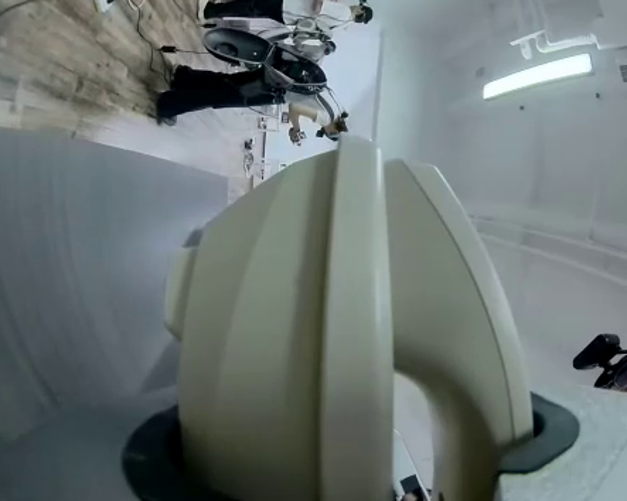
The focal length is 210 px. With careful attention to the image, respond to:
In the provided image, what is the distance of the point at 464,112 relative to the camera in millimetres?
2312

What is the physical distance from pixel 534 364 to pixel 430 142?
10.690 ft

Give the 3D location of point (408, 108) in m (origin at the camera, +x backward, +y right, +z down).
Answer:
(-2.552, 1.244, -2.059)

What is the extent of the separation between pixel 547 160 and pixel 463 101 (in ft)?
4.807

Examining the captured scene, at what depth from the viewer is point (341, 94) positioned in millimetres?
4704

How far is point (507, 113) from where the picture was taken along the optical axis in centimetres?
169.5

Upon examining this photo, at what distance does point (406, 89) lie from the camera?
8.140 feet

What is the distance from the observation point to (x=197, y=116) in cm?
211.4

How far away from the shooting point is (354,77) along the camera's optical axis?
3912mm

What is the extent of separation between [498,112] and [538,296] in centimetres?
231.1

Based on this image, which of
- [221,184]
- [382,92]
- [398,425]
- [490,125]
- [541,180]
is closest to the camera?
[221,184]

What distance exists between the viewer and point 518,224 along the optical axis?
5.647 feet

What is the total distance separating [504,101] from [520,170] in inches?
36.90

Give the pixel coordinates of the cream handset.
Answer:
(344, 375)

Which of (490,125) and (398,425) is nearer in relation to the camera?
(490,125)

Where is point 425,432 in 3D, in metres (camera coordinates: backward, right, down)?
(-2.872, 1.984, 3.503)

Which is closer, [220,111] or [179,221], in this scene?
[179,221]

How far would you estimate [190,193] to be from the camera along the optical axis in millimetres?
635
